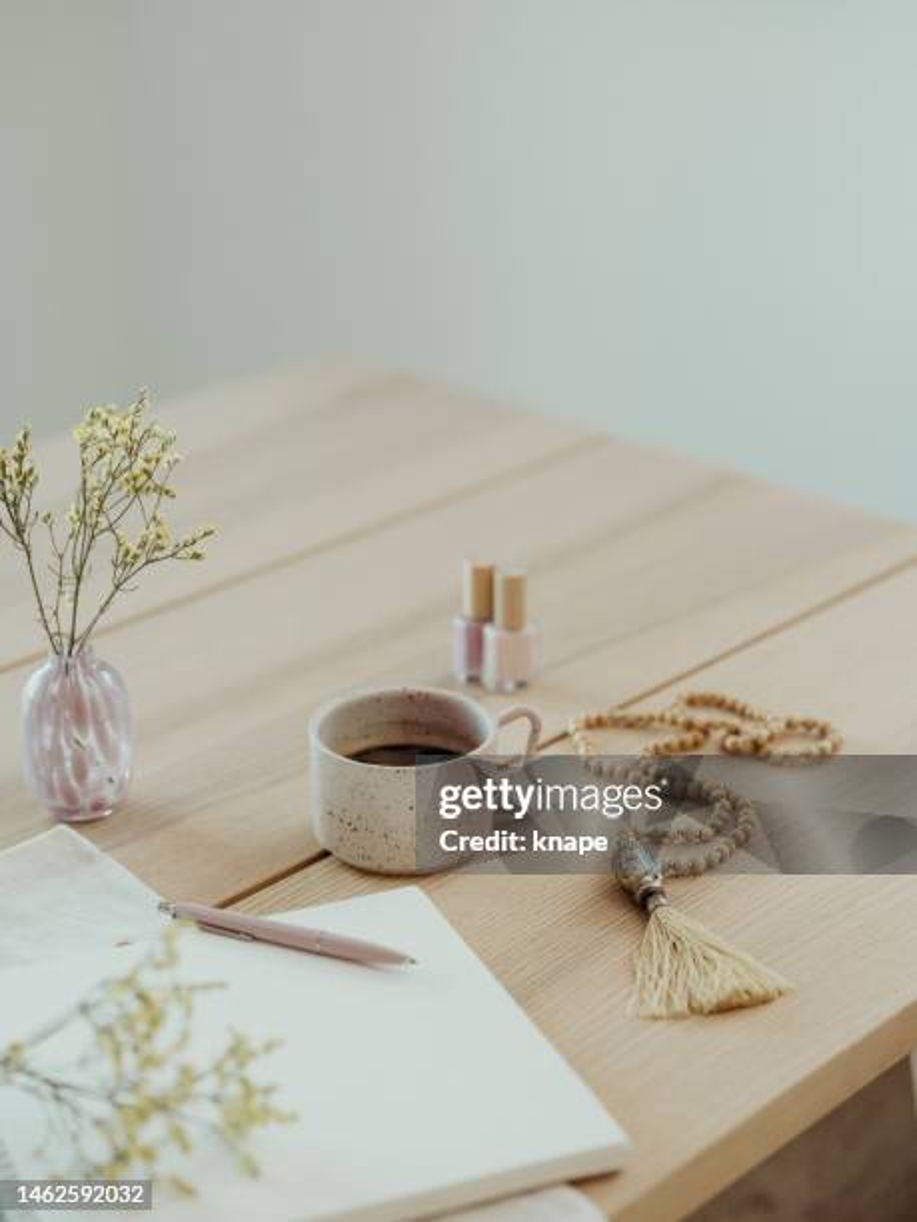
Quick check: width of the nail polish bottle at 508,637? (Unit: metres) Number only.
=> 0.03
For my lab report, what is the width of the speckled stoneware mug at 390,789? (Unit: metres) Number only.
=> 0.11
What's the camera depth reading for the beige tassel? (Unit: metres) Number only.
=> 1.43
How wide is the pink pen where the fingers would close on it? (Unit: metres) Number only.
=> 0.01
